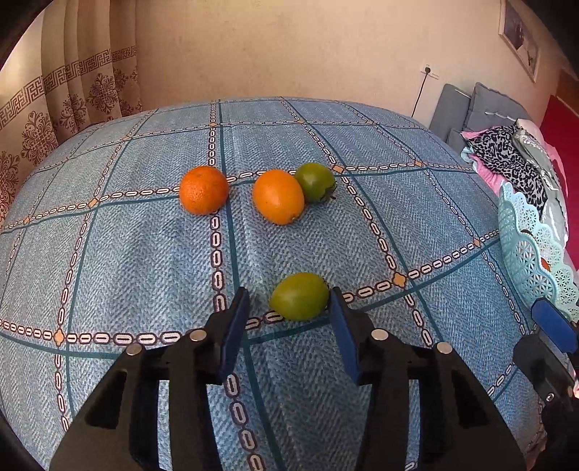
Do you know how wide the green fruit is?
[A] 1.4 centimeters [B] 2.7 centimeters
B
Give the 3D distance separating the blue patterned bedspread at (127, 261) and the green fruit at (299, 296).
[A] 19.2 centimeters [B] 30.9 centimeters [C] 49.9 centimeters [D] 11.9 centimeters
D
Tell me the distance from the viewpoint to the blue patterned bedspread.
[A] 20.8 centimeters [B] 34.8 centimeters [C] 12.5 centimeters
C
Find the distance between the orange and the camera.
[A] 46.1 centimeters [B] 14.5 centimeters [C] 25.9 centimeters
B
Roughly how far is the green tomato at (316, 182) from the orange at (203, 189) in the actual scene?
[A] 3.8 centimeters [B] 8.3 centimeters
B
